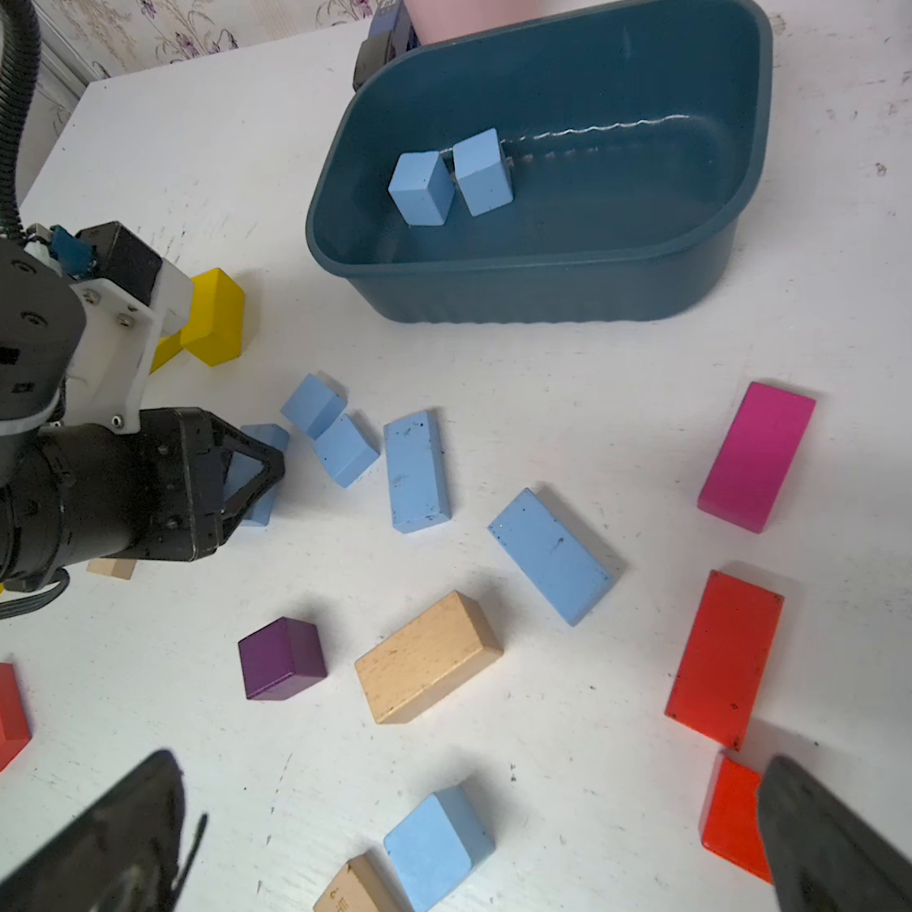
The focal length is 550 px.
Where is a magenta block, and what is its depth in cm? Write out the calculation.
Location: (774, 413)
Endpoints: (728, 521), (782, 390)
Span in the image = √((782 − 728)² + (521 − 390)²) = 142 px
True span ≈ 6.3 cm
Distance from the camera = focal length × true span ÷ span in the image = 550 × 6.3 ÷ 142 = 24.4 cm
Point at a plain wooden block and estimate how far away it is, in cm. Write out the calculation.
Location: (445, 646)
Endpoints: (402, 628), (448, 693)
Span in the image = √((448 − 402)² + (693 − 628)²) = 80 px
True span ≈ 3.4 cm
Distance from the camera = focal length × true span ÷ span in the image = 550 × 3.4 ÷ 80 = 23.4 cm
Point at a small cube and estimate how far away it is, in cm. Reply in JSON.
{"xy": [439, 841], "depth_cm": 22.2}
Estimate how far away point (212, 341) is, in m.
0.389
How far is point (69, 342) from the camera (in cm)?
16.2
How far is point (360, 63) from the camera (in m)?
0.385
